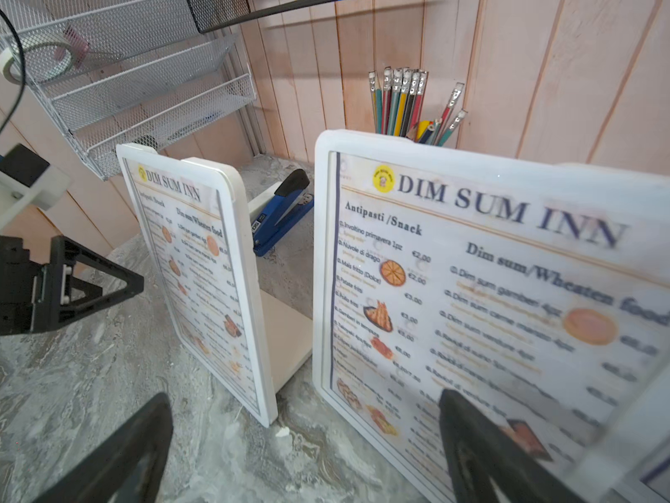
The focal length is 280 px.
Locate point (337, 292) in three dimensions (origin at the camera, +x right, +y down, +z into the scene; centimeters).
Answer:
(0.0, 2.7, 20.1)

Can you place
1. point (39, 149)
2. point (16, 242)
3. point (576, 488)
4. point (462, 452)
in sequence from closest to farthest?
point (462, 452)
point (576, 488)
point (16, 242)
point (39, 149)

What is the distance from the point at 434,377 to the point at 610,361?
0.255 ft

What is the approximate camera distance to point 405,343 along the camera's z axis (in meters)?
0.17

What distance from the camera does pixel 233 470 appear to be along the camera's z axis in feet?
0.78

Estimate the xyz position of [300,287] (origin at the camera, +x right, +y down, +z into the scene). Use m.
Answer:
(-0.049, 0.044, 0.371)

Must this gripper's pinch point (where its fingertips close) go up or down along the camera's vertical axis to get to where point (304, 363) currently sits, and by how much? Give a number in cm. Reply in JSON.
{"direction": "down", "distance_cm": 6.1}

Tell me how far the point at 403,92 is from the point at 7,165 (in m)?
0.36

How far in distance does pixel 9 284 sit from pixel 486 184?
297mm

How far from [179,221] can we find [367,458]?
0.23 meters

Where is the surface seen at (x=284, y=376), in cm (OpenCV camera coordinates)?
(-5.4, 12.1, 29.1)

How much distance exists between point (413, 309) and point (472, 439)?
8.3cm

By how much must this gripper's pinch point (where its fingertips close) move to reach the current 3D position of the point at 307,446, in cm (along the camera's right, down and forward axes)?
(-1.6, 10.8, 14.9)

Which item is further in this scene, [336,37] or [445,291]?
[336,37]

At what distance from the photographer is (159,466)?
82 mm

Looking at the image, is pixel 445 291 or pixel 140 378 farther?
pixel 140 378

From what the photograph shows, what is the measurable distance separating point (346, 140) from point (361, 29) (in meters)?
0.39

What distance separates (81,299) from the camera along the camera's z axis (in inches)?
7.78

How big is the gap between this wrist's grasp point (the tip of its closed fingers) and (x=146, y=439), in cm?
4.9

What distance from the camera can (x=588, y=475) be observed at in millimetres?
131

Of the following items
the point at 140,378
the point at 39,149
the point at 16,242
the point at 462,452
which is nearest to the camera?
the point at 462,452

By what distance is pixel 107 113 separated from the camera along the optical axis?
1.402 ft

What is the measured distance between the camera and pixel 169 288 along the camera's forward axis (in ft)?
0.85

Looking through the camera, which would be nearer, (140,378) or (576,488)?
(576,488)

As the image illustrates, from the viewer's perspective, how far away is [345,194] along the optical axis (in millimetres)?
168

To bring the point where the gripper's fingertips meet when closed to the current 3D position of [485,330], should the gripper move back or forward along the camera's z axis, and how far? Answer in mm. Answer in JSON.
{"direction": "forward", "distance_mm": 44}

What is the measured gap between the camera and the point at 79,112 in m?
0.40
